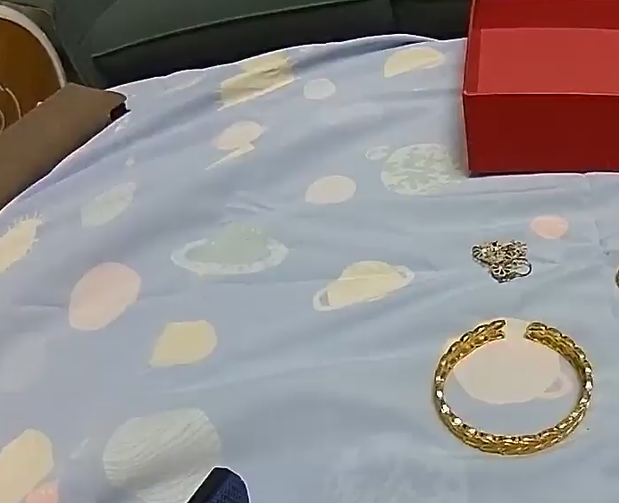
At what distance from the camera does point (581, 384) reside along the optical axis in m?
0.179

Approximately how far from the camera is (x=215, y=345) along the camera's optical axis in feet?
0.804

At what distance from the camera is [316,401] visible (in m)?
0.207

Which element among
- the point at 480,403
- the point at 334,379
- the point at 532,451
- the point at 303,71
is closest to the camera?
the point at 532,451

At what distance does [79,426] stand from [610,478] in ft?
0.732

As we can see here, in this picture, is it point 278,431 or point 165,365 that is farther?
point 165,365

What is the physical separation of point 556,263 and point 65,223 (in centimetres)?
32.9

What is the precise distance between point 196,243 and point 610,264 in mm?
216

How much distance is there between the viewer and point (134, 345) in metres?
0.262

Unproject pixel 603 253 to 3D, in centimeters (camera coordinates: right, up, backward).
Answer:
(12.9, 0.1, -22.2)

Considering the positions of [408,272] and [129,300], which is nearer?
[408,272]

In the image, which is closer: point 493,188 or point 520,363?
point 520,363

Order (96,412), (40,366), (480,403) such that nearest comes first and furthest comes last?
(480,403), (96,412), (40,366)

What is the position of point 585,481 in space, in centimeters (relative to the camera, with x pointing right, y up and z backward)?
(8.6, -7.4, -15.1)

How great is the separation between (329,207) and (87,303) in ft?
0.482

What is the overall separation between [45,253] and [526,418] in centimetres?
32.8

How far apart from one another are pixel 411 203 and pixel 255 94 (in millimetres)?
208

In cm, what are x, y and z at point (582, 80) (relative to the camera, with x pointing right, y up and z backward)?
(18.2, 12.5, -34.1)

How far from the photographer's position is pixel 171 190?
0.356 meters

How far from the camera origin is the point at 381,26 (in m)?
0.950

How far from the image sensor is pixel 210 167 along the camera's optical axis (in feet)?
1.158

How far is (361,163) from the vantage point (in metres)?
0.326

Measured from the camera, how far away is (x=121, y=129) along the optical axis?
1.521 feet
